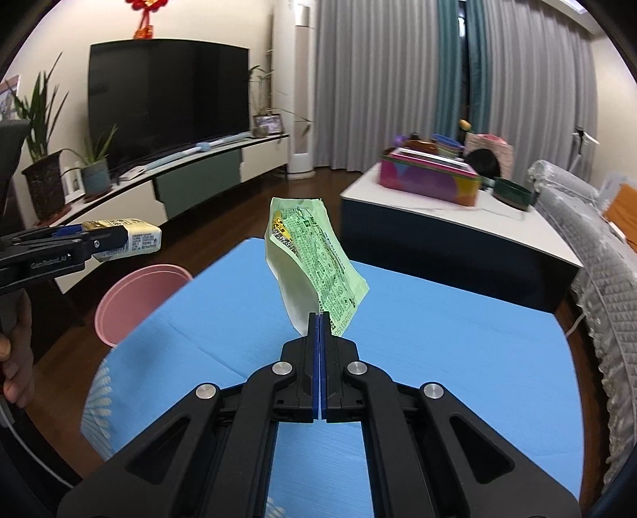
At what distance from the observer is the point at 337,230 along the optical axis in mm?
1239

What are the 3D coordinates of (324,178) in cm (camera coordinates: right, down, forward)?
(5.4, -72.2, 204.7)

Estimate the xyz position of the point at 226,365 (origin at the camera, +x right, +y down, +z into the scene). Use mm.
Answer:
(-116, 130, 273)

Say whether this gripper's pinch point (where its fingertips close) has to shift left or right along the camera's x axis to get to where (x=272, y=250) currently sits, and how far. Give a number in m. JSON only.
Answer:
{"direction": "left", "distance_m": 0.025}

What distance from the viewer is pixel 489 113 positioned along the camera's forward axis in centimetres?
141.3

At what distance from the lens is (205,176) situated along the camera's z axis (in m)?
1.098

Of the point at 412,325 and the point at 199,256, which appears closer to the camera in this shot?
the point at 412,325

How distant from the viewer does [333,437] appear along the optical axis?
0.206 meters

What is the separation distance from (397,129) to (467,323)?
2072 millimetres

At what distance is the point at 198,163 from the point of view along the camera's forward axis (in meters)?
1.021

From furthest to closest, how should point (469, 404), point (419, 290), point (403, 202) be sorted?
1. point (403, 202)
2. point (419, 290)
3. point (469, 404)

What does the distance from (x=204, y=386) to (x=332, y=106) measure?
2.451 metres

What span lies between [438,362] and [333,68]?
2.443 metres

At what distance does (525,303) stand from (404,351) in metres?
0.381

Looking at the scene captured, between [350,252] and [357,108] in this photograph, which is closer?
[350,252]

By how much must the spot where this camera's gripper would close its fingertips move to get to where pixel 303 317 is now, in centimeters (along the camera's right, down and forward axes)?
(-1.0, -0.4, 0.9)

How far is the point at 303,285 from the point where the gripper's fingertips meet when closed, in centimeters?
2.6

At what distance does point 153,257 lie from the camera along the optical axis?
3.302 feet

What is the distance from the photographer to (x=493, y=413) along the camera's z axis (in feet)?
0.665

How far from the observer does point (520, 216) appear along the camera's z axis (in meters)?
0.490

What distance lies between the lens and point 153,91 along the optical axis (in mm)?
743

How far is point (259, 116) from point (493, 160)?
5.062 ft

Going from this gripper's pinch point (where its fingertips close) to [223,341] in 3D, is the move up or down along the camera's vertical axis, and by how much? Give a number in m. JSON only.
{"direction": "down", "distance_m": 0.072}

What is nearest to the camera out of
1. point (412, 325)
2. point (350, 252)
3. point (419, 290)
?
point (412, 325)

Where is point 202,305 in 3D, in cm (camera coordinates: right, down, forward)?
(-18.2, 6.8, 35.1)

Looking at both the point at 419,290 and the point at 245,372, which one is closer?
the point at 245,372

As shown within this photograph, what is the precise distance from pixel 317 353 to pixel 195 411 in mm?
52
